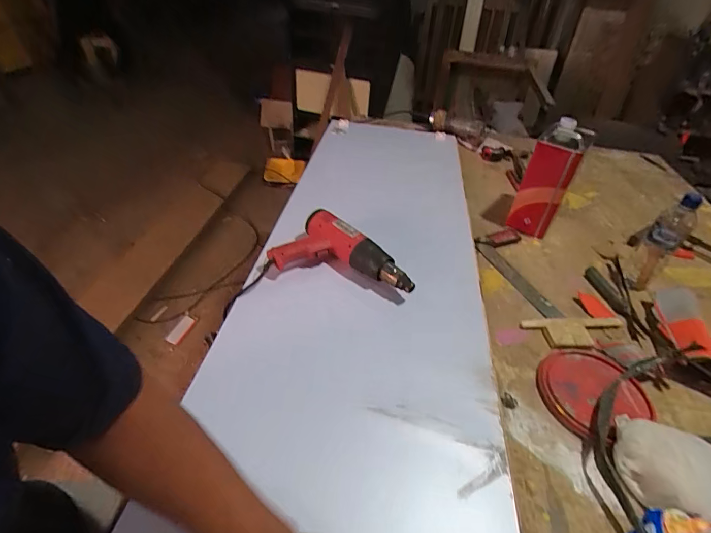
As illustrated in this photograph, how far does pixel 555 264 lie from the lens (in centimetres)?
95.8

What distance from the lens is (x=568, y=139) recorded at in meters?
0.929

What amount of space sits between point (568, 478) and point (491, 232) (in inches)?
24.46

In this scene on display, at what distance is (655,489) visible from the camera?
1.706 ft

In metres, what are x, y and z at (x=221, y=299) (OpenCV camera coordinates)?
(-0.701, 0.174, 2.024)

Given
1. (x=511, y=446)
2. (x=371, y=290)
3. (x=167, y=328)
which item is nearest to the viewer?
(x=511, y=446)

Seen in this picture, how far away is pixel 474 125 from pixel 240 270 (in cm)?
147.7

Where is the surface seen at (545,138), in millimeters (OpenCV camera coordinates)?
(444, -300, 905)

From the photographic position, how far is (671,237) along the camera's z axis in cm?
80.9

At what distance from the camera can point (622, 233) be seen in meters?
1.085

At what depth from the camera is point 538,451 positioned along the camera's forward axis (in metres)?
0.576

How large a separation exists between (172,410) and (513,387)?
528 mm

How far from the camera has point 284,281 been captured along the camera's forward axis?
770mm

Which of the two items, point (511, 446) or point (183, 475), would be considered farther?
point (511, 446)

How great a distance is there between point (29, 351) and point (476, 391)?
0.560 meters

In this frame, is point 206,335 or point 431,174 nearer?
point 431,174

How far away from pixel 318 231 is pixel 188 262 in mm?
1559

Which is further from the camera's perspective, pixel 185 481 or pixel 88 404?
pixel 185 481

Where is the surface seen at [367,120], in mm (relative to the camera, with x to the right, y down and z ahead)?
(51, -601, 1587)

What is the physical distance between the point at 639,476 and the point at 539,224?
2.033 ft

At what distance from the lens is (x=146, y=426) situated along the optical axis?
376mm

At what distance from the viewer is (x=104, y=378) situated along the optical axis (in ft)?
1.059

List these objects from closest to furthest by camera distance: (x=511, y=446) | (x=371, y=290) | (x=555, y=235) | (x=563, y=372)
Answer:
(x=511, y=446)
(x=563, y=372)
(x=371, y=290)
(x=555, y=235)
